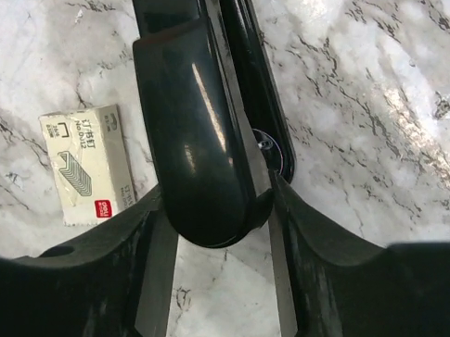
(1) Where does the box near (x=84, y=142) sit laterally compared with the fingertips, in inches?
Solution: 2.5 in to the left.
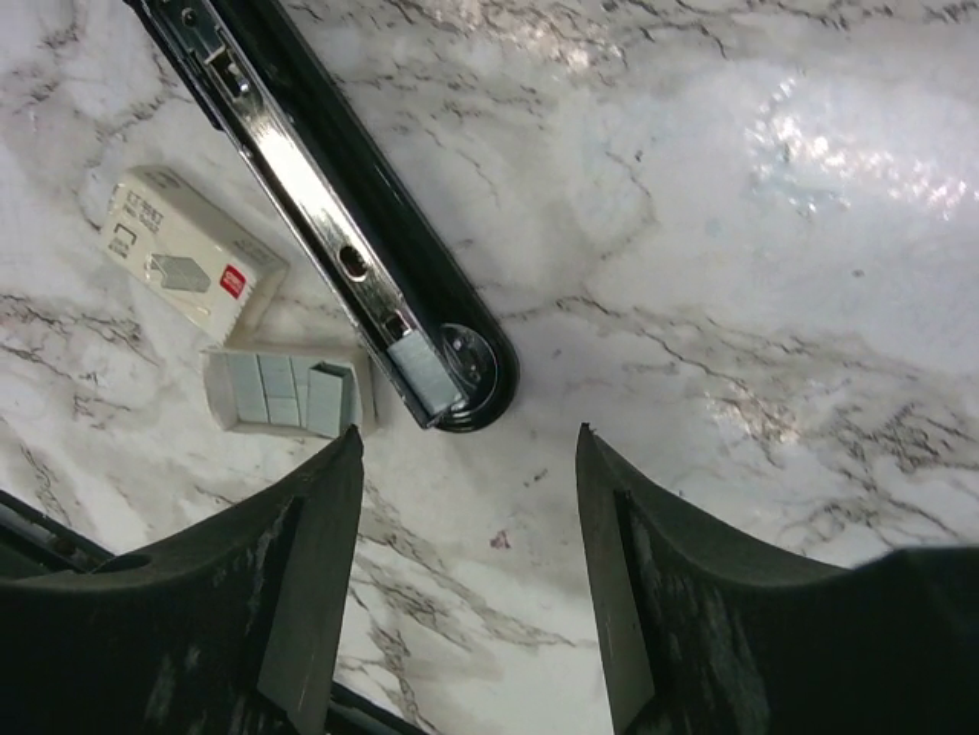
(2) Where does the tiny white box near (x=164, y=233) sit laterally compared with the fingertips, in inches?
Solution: 3.8 in to the left.
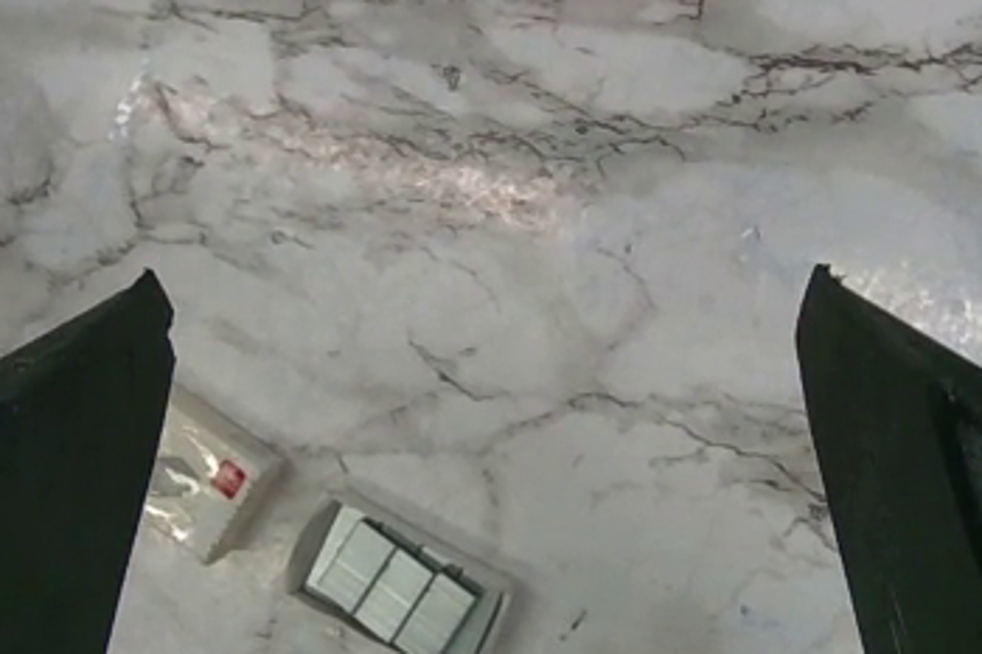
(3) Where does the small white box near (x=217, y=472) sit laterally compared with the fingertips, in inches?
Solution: 3.1 in to the left.
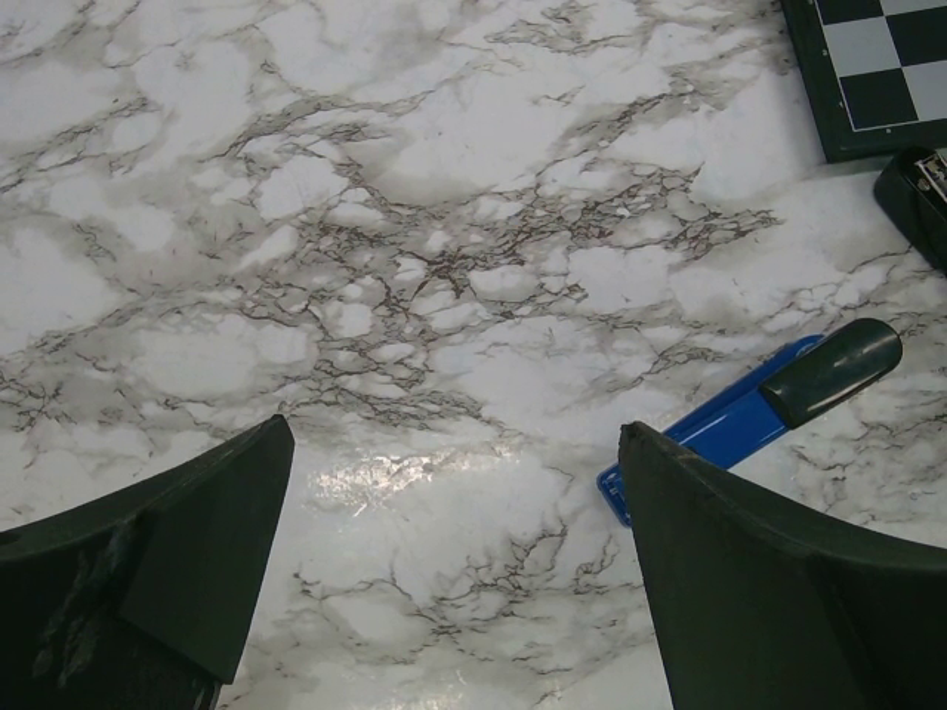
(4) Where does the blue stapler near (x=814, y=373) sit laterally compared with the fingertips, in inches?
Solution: 6.2 in to the right.
